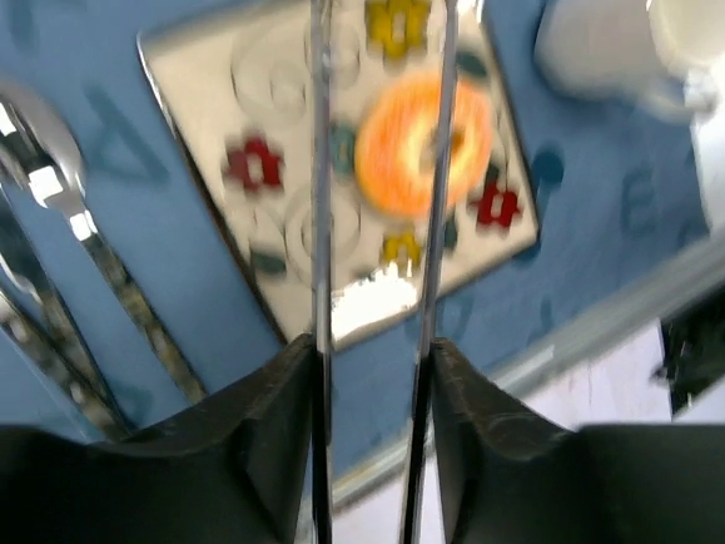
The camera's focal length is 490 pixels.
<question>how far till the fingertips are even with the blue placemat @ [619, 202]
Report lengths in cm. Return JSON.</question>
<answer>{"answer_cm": 24.8}</answer>
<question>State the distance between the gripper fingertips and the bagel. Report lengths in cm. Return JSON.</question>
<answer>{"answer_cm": 17.3}</answer>
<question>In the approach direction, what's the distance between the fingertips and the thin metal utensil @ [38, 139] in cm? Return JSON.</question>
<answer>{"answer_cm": 13.2}</answer>
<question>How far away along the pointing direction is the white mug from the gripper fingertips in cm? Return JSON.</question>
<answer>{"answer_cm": 21.1}</answer>
